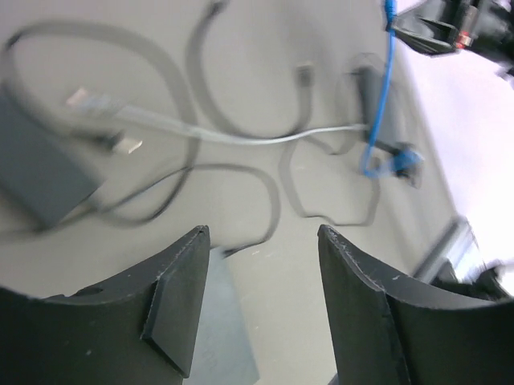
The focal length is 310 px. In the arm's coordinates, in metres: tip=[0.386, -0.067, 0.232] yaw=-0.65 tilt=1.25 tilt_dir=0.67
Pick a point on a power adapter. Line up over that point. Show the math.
Power adapter: at (43, 180)
Going straight down, the gripper lands at: (137, 260)
Gap right in the picture ≈ -0.090 m
Gap up in the picture ≈ 0.055 m
Picture right, in the arm's axes = (cos(yaw), sin(yaw)) = (cos(-0.65), sin(-0.65)) = (0.796, -0.605)
Picture up, in the arm's axes = (-sin(yaw), cos(yaw)) = (0.605, 0.796)
Move = gap right × picture right + gap up × picture up = -0.090 × (0.796, -0.605) + 0.055 × (0.605, 0.796) = (-0.038, 0.098) m
Goal = tip + move = (0.386, -0.067) + (-0.038, 0.098) = (0.348, 0.031) m
Distance to move = √((-0.038)² + 0.098²) = 0.105 m
Lined up to begin with (within 0.02 m)? 0.105 ≥ 0.02, so no
